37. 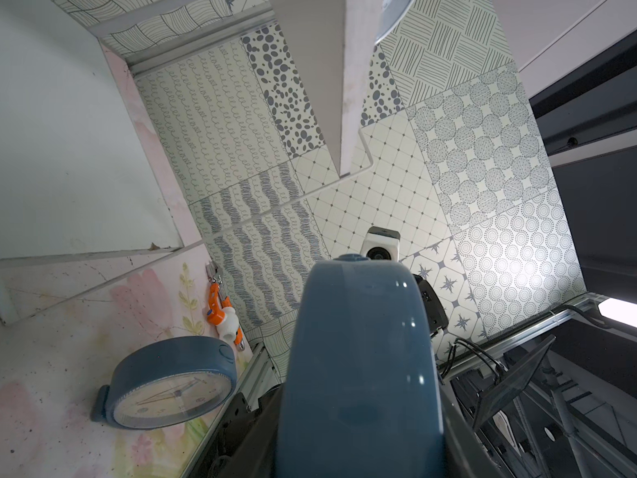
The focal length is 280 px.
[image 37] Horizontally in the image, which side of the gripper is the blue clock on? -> left
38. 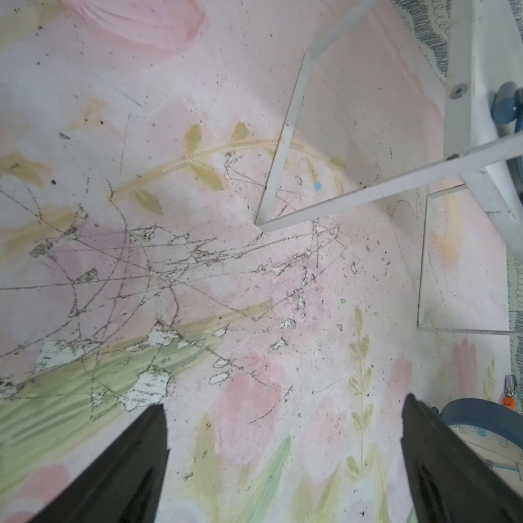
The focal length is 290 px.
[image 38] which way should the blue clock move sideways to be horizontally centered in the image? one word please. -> left
